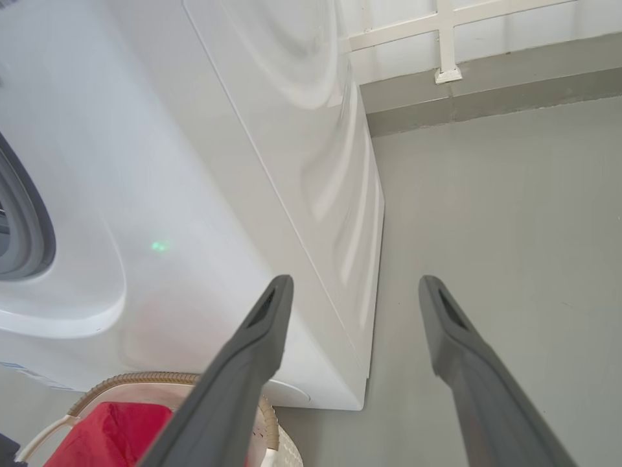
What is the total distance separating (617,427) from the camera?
0.29 metres

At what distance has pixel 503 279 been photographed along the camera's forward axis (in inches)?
18.40

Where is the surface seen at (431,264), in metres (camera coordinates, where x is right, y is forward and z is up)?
(0.205, 0.532, -0.055)

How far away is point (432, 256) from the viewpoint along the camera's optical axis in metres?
0.55

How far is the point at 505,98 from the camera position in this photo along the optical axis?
2.490 feet

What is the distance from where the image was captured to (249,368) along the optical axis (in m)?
0.07

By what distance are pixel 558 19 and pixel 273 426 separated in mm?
1159

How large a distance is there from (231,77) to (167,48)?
0.139 ft

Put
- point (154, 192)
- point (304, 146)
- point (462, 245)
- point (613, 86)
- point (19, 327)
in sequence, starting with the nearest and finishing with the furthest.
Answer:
1. point (154, 192)
2. point (304, 146)
3. point (19, 327)
4. point (462, 245)
5. point (613, 86)

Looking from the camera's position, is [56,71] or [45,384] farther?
[45,384]

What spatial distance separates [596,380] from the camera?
0.33 metres

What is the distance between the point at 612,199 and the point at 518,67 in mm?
489

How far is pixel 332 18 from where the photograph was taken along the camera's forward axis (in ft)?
1.24

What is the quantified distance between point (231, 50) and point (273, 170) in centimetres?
7.0

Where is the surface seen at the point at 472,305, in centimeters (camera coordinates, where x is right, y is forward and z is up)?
(23.9, 45.4, -10.9)

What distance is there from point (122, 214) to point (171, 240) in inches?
1.11

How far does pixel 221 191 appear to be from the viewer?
0.16 m

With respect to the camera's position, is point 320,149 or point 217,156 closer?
point 217,156

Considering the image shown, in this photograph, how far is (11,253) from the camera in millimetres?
283

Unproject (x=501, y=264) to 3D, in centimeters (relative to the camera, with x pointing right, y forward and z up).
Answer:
(30.8, 48.8, -5.0)

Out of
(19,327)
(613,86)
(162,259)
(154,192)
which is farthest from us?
(613,86)

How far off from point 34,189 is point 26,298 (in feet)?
0.65

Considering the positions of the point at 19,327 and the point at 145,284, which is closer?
the point at 145,284
